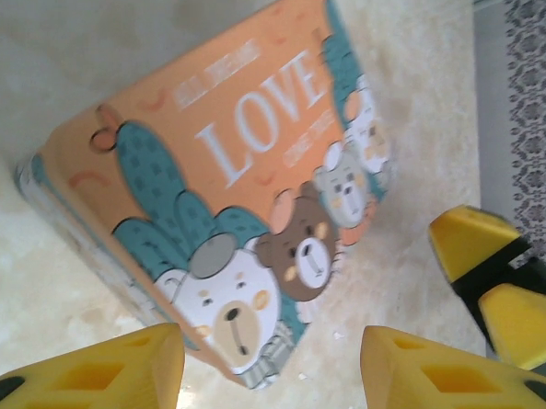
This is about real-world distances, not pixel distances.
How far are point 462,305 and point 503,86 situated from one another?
0.411 meters

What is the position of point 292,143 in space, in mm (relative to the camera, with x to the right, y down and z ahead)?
(9, -28, 171)

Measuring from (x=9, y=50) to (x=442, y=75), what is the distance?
52.7 cm

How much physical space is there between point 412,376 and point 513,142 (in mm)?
729

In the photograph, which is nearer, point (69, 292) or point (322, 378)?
point (69, 292)

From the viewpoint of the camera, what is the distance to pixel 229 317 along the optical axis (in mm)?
139

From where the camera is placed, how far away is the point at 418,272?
43.6 centimetres

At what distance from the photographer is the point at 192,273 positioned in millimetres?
129

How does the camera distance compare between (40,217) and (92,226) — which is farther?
(40,217)

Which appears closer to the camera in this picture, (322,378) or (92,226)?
(92,226)

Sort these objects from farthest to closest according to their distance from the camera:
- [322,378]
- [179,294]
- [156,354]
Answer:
[322,378] → [179,294] → [156,354]

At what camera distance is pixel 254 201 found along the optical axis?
0.499 feet

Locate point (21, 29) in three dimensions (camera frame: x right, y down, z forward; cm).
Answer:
(-11.0, -7.7, 15.7)

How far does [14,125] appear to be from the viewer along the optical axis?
0.153 m

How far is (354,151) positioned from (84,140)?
14.6 centimetres

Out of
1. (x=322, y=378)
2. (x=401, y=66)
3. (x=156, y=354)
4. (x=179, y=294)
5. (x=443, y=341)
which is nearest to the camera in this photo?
(x=156, y=354)

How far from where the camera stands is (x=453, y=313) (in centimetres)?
51.3

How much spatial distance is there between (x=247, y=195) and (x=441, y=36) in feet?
1.685

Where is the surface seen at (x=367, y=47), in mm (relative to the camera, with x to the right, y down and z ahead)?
(97, -161, 372)

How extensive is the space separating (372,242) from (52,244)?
28.3 centimetres

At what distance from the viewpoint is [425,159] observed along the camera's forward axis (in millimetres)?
464

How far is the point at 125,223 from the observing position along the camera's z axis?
0.113 m

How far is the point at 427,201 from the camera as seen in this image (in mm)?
464
